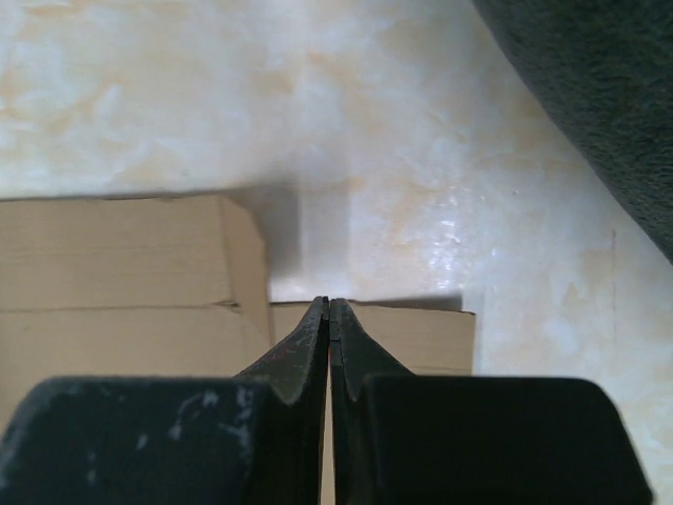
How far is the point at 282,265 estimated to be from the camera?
0.703ft

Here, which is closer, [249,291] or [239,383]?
[239,383]

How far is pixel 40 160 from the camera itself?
0.200 m

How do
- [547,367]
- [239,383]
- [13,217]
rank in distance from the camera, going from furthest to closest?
[547,367], [13,217], [239,383]

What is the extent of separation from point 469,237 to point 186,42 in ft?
0.535

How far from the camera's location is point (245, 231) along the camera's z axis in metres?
0.210

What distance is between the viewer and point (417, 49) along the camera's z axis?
186mm

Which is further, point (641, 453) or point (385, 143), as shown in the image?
point (641, 453)

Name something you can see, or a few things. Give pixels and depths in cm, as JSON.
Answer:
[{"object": "raised-looking larger panel", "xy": [116, 274], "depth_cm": 21.6}]

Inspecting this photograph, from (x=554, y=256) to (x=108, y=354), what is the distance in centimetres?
24.7

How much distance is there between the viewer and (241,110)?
19.4 cm

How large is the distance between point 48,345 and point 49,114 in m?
0.125

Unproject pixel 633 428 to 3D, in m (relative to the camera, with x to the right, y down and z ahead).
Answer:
(0.176, 0.102, 0.241)

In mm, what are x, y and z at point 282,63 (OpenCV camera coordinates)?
(-25, -88, 188)

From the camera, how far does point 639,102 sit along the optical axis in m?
0.082

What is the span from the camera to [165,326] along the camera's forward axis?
0.224 metres

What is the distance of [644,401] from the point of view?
0.773 feet

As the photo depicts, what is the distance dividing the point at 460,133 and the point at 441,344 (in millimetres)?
111
